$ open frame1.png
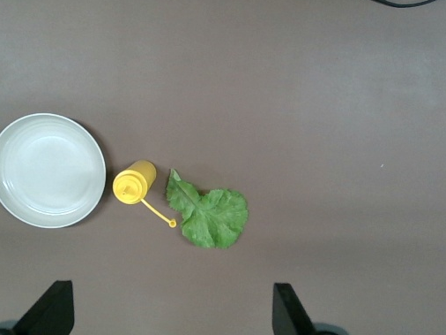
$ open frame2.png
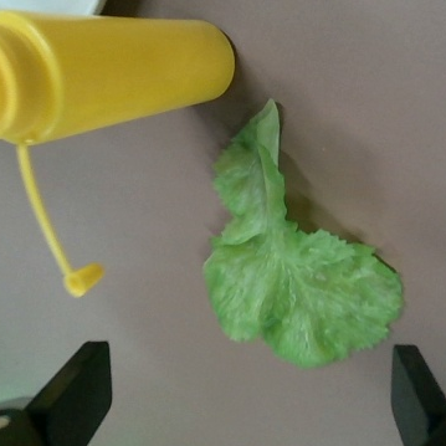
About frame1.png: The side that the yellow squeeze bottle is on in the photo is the left.
